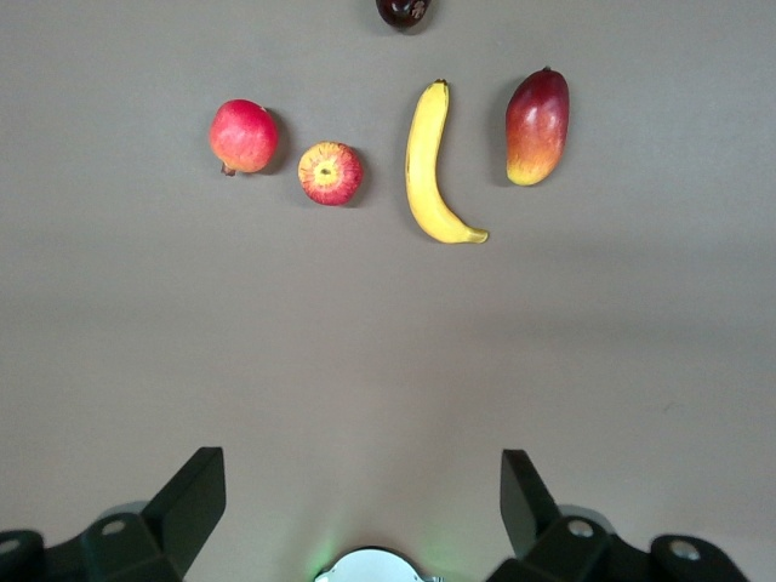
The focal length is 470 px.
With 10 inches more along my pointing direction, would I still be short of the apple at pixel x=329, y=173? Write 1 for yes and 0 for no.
1

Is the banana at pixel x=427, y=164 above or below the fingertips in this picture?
Above.

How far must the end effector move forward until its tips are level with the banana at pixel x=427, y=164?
~39.4 centimeters.

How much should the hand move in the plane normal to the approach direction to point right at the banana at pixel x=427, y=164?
Right by 5.1 centimeters and up by 18.0 centimeters.

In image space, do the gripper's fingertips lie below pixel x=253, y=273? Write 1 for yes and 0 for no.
1.

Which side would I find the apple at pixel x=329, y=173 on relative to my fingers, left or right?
Left.

